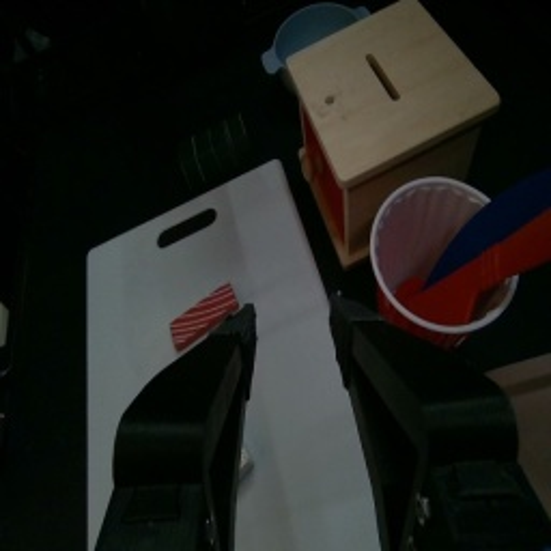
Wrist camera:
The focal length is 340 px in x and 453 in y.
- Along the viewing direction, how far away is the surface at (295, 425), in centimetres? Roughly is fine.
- I'd say 30 centimetres.
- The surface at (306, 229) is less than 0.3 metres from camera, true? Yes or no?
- no
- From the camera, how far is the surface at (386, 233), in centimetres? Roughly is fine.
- I'd estimate 26 centimetres.
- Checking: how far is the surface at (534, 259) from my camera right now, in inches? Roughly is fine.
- It's 7 inches away.
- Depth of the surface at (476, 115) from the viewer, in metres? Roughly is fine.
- 0.27 metres.
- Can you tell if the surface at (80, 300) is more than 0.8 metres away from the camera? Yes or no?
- no
